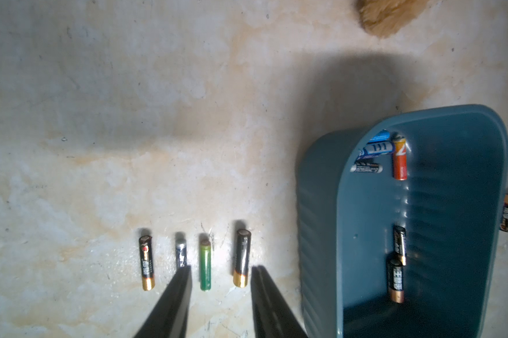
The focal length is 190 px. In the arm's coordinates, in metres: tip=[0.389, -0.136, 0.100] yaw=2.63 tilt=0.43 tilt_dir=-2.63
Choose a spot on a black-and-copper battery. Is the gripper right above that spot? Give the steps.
Black-and-copper battery: at (394, 266)
Going straight down, the gripper lands at: (204, 214)
Offset right in the picture ~ 0.215 m
Offset up in the picture ~ -0.073 m
Picture right, in the arm's axes = (cos(yaw), sin(yaw)) = (cos(2.63), sin(2.63)) = (-0.872, 0.490)
Picture up, in the arm's axes = (-sin(yaw), cos(yaw)) = (-0.490, -0.872)
Move = offset right * picture right + offset up * picture up = 0.215 * (-0.872, 0.490) + (-0.073) * (-0.490, -0.872) = (-0.152, 0.169) m
New position = tip + move = (0.389, -0.136) + (-0.152, 0.169) = (0.237, 0.033) m
Length of the move = sqrt((-0.152)**2 + 0.169**2) = 0.227 m
Lined up (within 0.02 m)? 0.227 >= 0.02, so no
